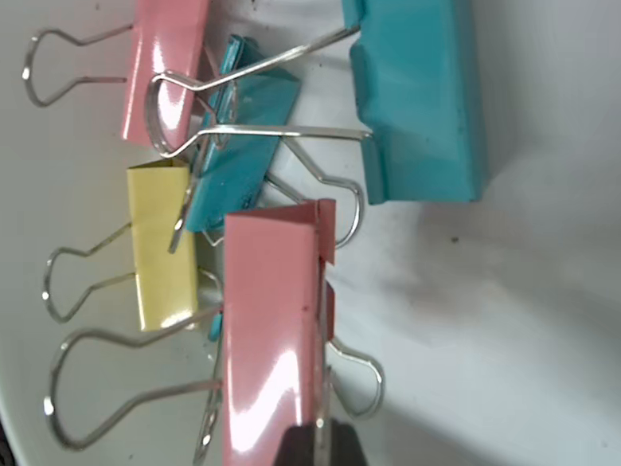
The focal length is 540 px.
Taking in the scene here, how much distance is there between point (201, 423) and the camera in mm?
177

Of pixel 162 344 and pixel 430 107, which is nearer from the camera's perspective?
pixel 430 107

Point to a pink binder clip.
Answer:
(268, 329)

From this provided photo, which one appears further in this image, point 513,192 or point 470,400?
point 470,400

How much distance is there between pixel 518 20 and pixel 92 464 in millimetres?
158

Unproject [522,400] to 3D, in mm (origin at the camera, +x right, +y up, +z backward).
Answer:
(50, -36, -131)

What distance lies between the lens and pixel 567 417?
0.125 m

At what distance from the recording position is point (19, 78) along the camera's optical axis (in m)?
0.152

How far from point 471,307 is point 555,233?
0.028m

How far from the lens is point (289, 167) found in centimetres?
15.8

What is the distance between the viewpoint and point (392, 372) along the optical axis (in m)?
0.153

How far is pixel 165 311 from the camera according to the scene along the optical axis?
0.587ft

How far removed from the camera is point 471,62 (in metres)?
0.106

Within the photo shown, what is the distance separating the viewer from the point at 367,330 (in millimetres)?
154

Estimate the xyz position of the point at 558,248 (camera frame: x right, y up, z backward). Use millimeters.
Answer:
(53, -3, -115)

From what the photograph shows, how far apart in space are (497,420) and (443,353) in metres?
0.019

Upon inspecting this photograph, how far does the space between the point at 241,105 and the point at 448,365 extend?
0.084m

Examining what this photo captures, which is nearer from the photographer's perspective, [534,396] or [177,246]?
[534,396]
